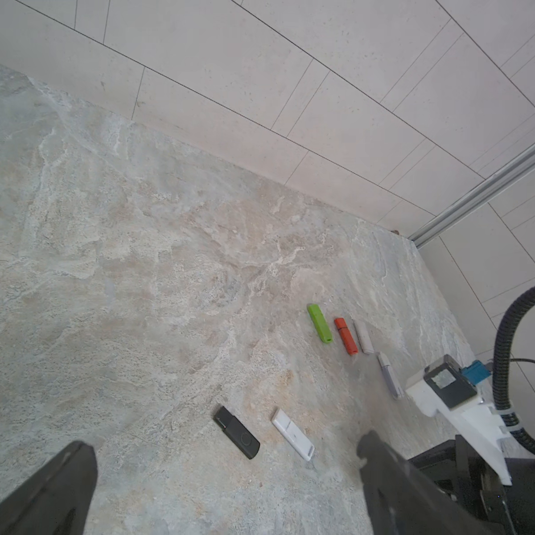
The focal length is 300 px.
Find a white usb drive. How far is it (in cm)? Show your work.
Position in the image: (284, 424)
Edge pixels: (274, 413), (311, 455)
Span in pixels = sqrt((311 - 274)**2 + (455 - 413)**2) = 56 px
Actual span ~ 5.8 cm
Depth = focal length * actual span / span in pixels = 300 * 5.8 / 56 = 31.1 cm
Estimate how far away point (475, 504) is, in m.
0.236
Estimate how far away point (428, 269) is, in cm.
74.3
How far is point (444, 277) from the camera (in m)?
0.783
